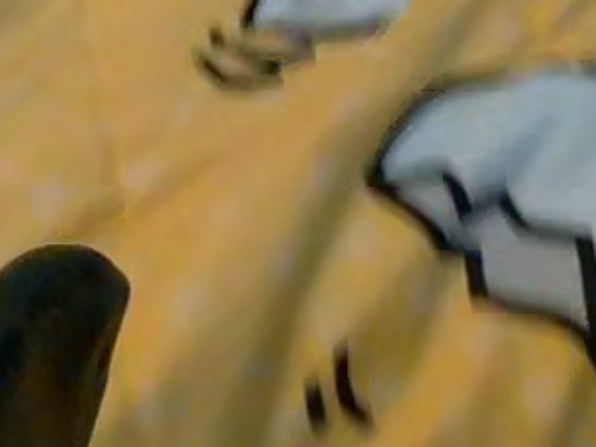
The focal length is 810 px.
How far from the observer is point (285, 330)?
22.3cm

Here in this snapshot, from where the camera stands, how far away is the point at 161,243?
229 millimetres

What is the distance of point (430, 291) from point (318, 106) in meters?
0.076

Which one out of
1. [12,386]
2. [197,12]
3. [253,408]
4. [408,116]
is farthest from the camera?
[197,12]

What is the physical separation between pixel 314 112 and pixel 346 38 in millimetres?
48

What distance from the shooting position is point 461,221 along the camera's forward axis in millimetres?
247

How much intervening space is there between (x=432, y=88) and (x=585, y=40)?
6.8cm

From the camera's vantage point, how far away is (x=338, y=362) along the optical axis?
22.5 cm

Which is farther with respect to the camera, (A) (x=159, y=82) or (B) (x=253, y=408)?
(A) (x=159, y=82)

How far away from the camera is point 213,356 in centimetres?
21.2

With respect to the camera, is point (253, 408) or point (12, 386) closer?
point (12, 386)

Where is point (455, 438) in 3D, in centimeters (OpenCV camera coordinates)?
(4.5, 6.1, 22.7)

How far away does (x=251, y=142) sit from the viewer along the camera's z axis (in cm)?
25.8

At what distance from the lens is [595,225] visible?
24.8 cm

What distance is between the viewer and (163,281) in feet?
0.722

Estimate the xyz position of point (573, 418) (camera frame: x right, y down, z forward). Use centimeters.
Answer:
(8.1, 5.7, 23.3)

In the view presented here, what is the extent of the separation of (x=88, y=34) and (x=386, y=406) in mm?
191

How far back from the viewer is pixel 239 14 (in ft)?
1.053

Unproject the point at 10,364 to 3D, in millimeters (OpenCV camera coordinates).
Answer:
(-25, 13, 72)

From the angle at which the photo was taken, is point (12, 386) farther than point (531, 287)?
No

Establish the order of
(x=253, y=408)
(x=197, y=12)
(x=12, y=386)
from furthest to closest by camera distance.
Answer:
(x=197, y=12), (x=253, y=408), (x=12, y=386)

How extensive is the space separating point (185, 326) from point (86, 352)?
4.80 inches

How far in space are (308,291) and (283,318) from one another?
0.038 feet
